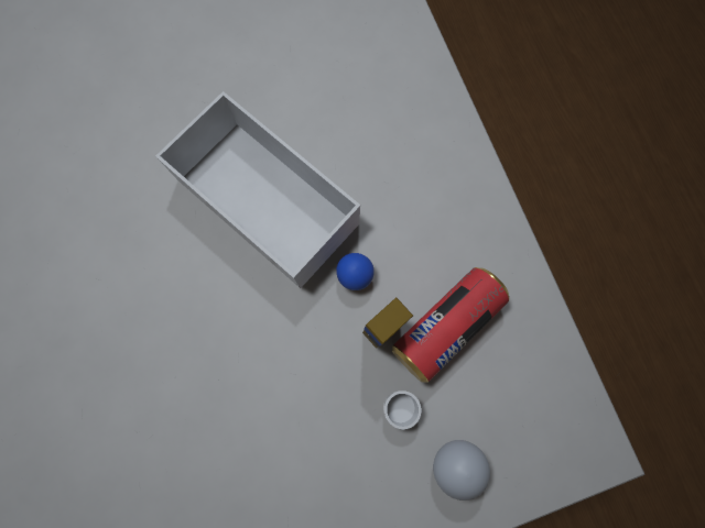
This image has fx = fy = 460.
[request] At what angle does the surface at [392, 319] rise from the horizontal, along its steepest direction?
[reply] Approx. 0 deg
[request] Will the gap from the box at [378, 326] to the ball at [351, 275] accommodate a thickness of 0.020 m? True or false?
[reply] True
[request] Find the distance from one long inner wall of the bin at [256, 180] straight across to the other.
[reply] Approx. 0.098 m
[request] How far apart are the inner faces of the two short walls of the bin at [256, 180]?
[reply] Approx. 0.197 m
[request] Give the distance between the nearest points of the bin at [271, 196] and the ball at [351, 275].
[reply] Approx. 0.016 m
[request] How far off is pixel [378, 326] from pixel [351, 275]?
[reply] Approx. 0.098 m
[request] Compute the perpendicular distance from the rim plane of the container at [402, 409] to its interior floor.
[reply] Approx. 0.025 m
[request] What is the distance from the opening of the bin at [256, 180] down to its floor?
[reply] Approx. 0.064 m
